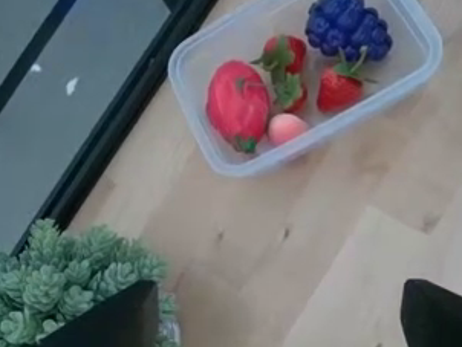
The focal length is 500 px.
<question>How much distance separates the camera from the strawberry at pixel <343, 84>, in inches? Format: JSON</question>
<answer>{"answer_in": 13.7}</answer>
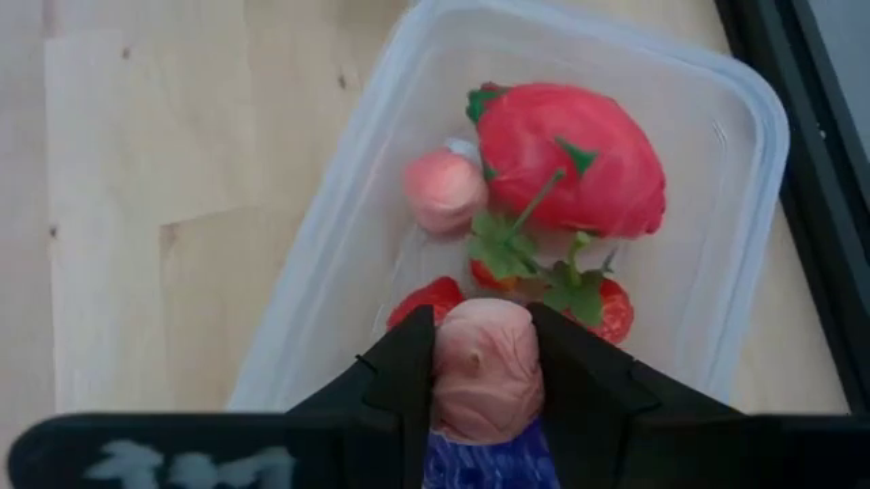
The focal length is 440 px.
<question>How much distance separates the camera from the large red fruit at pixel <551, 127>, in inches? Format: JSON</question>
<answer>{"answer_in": 5.4}</answer>
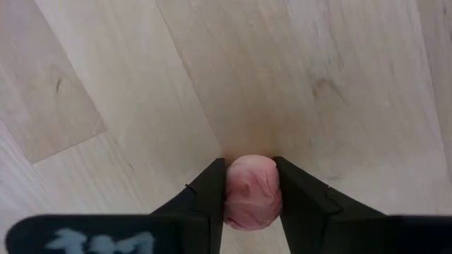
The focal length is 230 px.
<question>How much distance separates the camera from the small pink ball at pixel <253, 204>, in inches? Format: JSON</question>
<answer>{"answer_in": 3.2}</answer>
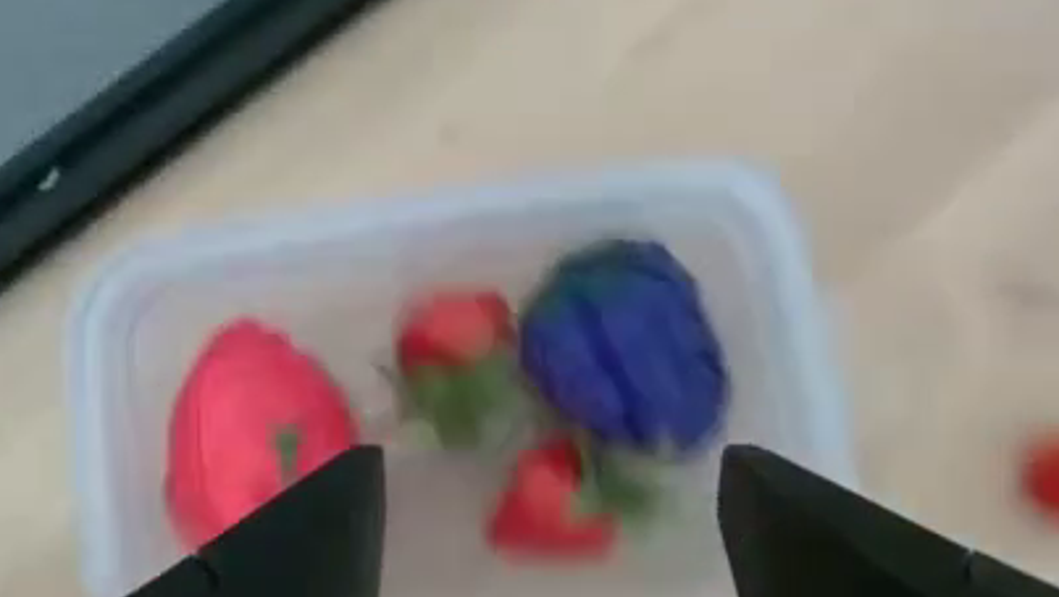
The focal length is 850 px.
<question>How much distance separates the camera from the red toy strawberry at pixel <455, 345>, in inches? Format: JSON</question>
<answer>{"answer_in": 8.3}</answer>
